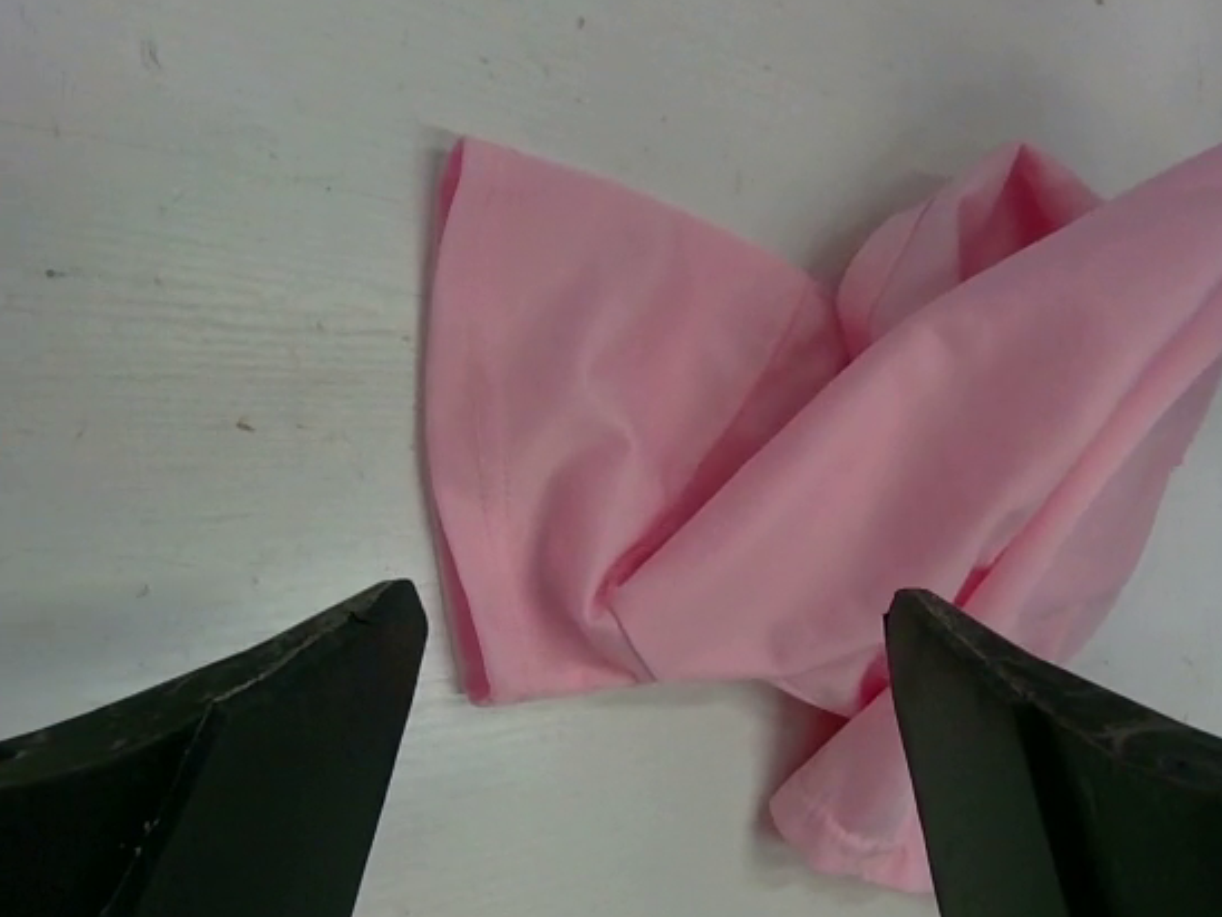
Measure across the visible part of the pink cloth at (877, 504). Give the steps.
Physical size ≈ 24.2 cm
Endpoints: (874, 234), (883, 883)
Apparent size = √((883 − 874)² + (883 − 234)²) = 649 px
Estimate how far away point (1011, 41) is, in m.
0.371
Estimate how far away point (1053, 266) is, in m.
0.266
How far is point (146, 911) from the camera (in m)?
0.075
